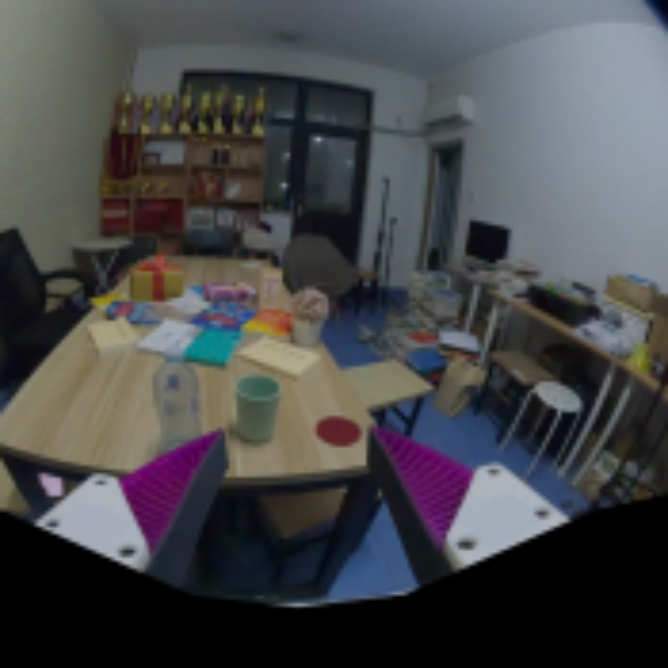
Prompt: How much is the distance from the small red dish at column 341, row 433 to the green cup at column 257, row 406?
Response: roughly 0.19 metres

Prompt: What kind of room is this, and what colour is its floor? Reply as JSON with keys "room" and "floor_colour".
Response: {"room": "cluttered office or workroom", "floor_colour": "blue"}

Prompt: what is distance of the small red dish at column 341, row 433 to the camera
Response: roughly 0.65 metres

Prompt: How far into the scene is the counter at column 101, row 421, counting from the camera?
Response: roughly 0.52 metres

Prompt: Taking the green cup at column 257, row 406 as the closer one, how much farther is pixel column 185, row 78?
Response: roughly 1.89 metres

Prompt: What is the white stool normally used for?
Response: It is normally used for sitting on.

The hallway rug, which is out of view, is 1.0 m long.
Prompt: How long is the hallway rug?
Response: 1.0 m long

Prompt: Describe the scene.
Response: A wooden table in a cluttered room holds a clear bottle, a green cup, a red disc, a gift box and various papers and booklets. Behind it, shelves topped with a row of gold trophies stand beside dark-framed windows. On the right are desks with a monitor and piles of items, and two gripper fingers with purple ridged pads are in the foreground.

